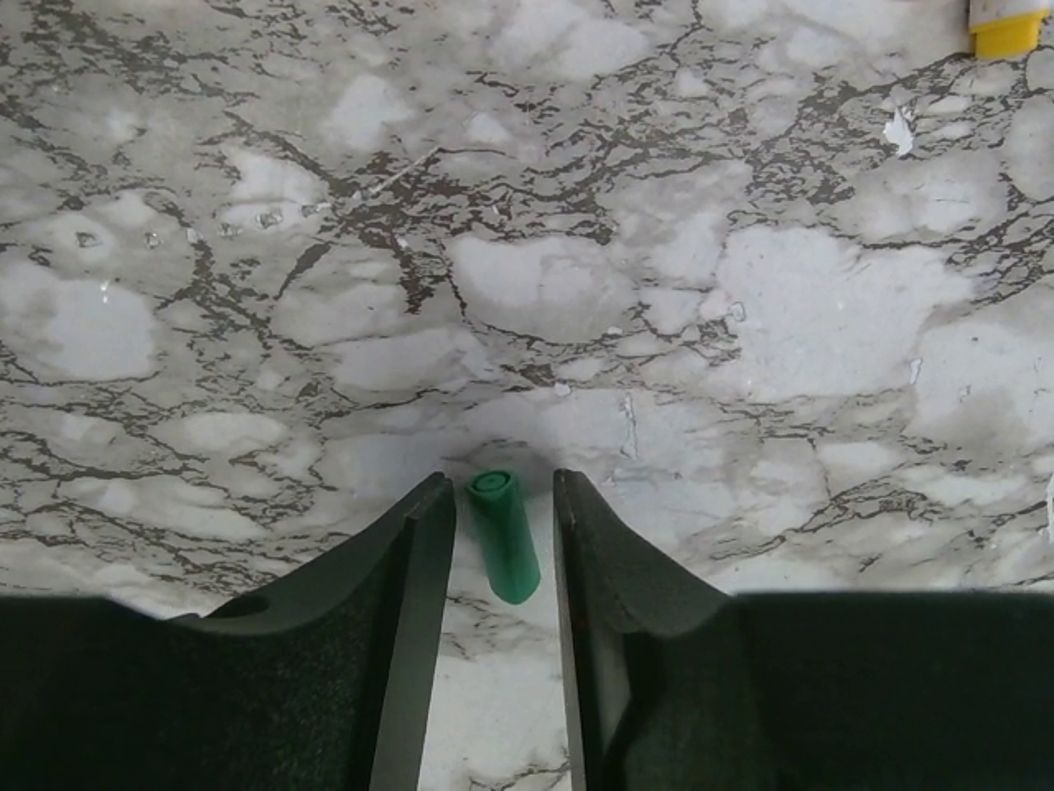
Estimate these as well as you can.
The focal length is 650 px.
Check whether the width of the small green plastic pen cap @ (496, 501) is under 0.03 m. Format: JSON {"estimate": true}
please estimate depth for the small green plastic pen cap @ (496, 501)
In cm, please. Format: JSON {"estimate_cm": 14.6}
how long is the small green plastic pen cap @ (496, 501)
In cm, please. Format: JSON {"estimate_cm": 3.3}
